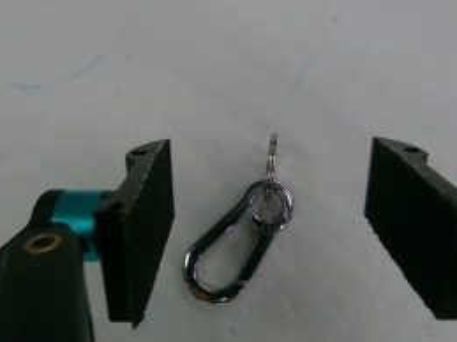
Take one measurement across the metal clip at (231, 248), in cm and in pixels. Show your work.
True size ≈ 5.0 cm
Edges: (196, 297), (280, 183)
Size in pixels = √((280 - 196)² + (297 - 183)²) = 142 px
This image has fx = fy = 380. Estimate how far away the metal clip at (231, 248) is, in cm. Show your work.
Depth = focal length × true size / size in pixels = 380 × 5.0 / 142 = 13.4 cm
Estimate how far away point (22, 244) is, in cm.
6.4
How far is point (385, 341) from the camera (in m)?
0.133
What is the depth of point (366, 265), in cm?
13.9
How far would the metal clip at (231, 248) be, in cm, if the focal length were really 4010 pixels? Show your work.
Depth = focal length × true size / size in pixels = 4010 × 5.0 / 142 = 141.2 cm
